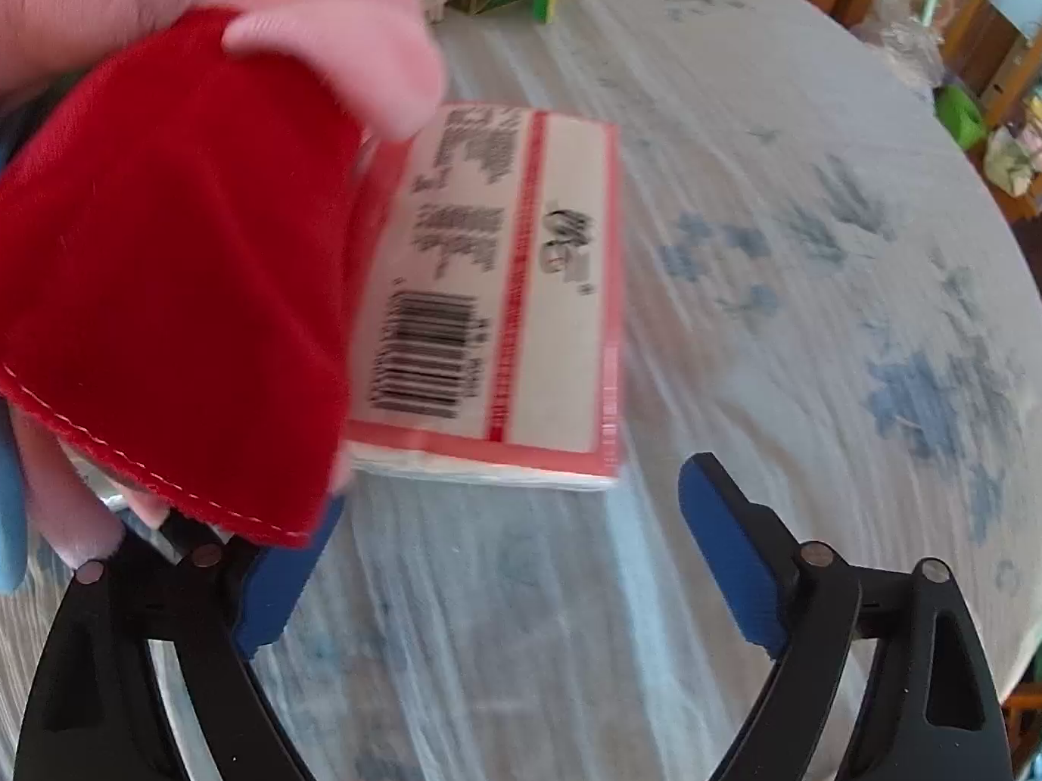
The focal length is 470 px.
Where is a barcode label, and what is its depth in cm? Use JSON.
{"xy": [427, 371], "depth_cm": 10.7}
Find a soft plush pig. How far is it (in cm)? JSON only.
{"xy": [162, 242], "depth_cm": 5.5}
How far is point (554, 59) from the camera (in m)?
0.238
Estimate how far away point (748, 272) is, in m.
0.180
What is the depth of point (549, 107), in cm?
21.8
